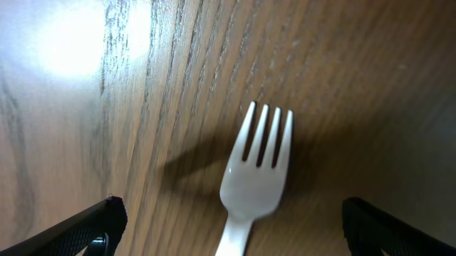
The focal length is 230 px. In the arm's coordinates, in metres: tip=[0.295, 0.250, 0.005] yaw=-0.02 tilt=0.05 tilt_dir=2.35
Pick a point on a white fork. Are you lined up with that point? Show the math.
White fork: at (254, 177)
Where the gripper would land: (228, 190)
Gap right in the image ≈ 0.012 m
Gap up in the image ≈ 0.008 m
Image right, in the arm's axes = (cos(yaw), sin(yaw)) = (cos(-0.02), sin(-0.02)) = (1.000, -0.020)
Image up, in the arm's axes = (-sin(yaw), cos(yaw)) = (0.020, 1.000)
Move = gap right * image right + gap up * image up = 0.012 * (1.000, -0.020) + 0.008 * (0.020, 1.000) = (0.012, 0.008) m
New position = tip + move = (0.295, 0.250) + (0.012, 0.008) = (0.307, 0.258) m
Distance to move = sqrt(0.012^2 + 0.008^2) = 0.014 m
Lined up (within 0.02 m)? 0.014 < 0.02, so yes
